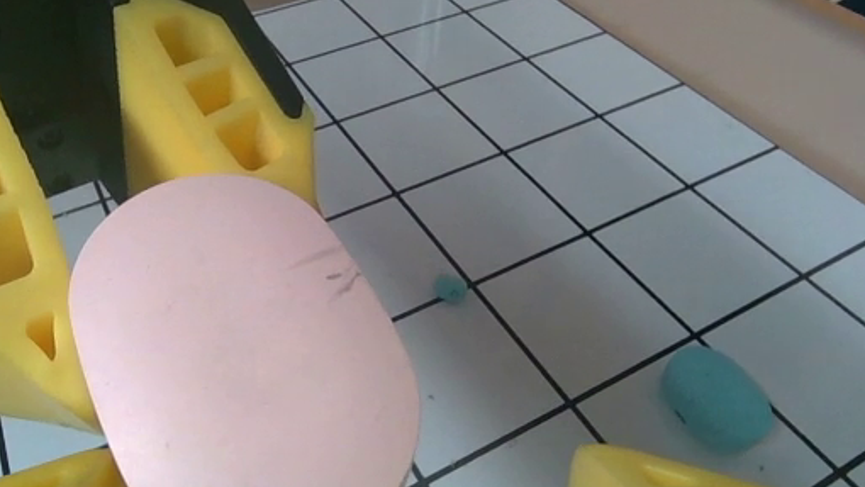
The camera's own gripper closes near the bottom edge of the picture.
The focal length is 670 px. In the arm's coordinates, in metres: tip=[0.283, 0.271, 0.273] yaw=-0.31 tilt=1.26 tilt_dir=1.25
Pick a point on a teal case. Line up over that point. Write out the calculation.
Teal case: at (714, 397)
Where the gripper would land: (351, 485)
Offset right in the picture ≈ 0.203 m
Offset up in the picture ≈ 0.153 m
Picture right, in the arm's axes = (cos(yaw), sin(yaw)) = (cos(-0.31), sin(-0.31)) = (0.952, -0.305)
Picture up, in the arm's axes = (-sin(yaw), cos(yaw)) = (0.305, 0.952)
Move = offset right × picture right + offset up × picture up = 0.203 × (0.952, -0.305) + 0.153 × (0.305, 0.952) = (0.240, 0.084) m
Goal = tip + move = (0.283, 0.271) + (0.240, 0.084) = (0.523, 0.355) m
Distance to move = √(0.240² + 0.084²) = 0.254 m
Lined up to begin with (within 0.02 m)? 0.254 ≥ 0.02, so no
